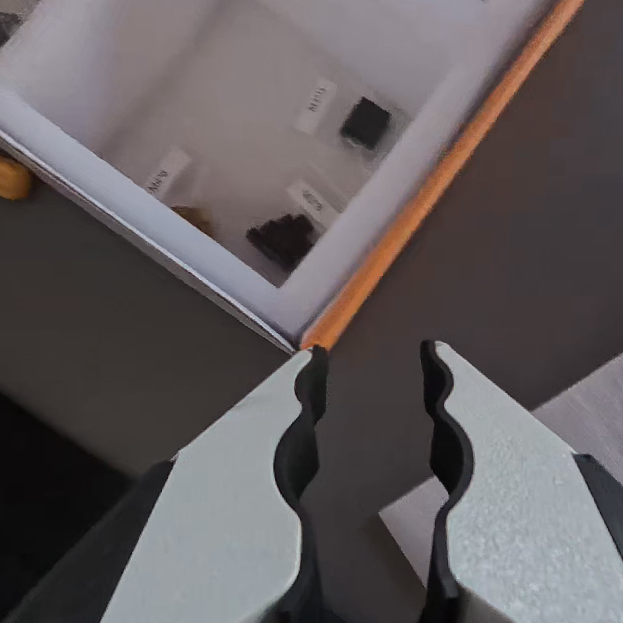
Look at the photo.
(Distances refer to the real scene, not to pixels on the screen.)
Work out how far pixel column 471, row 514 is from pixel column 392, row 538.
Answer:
approx 197 millimeters
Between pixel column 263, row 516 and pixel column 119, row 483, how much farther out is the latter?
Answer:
173 millimeters, approximately.
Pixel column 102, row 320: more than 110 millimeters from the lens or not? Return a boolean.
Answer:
True
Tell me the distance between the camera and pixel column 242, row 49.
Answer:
Around 293 millimeters.
